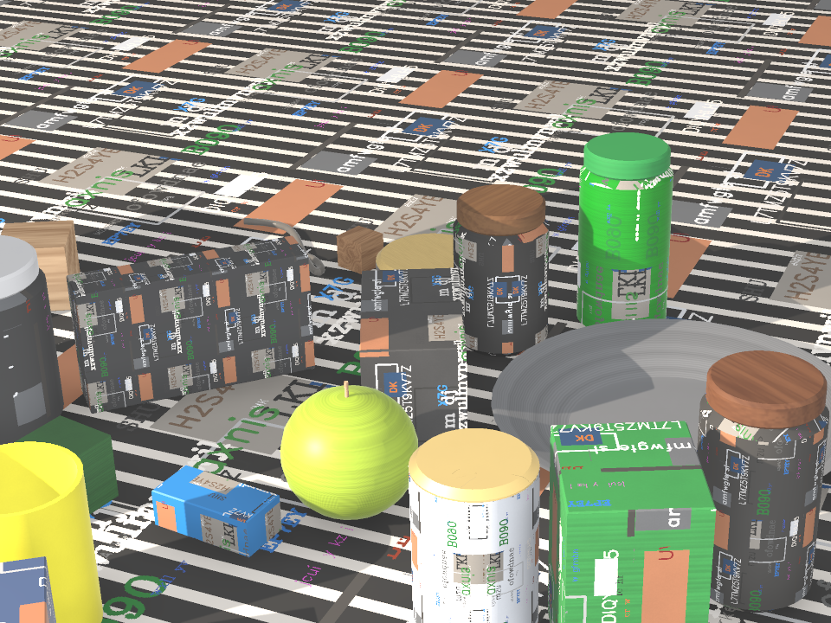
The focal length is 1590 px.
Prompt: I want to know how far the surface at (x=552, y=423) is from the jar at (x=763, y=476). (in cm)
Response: It comes to 23.7 centimeters.

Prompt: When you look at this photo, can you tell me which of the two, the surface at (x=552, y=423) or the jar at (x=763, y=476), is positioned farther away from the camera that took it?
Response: The surface at (x=552, y=423) lies farther out.

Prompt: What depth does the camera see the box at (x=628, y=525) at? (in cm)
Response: It's roughly 75.7 centimeters from the lens.

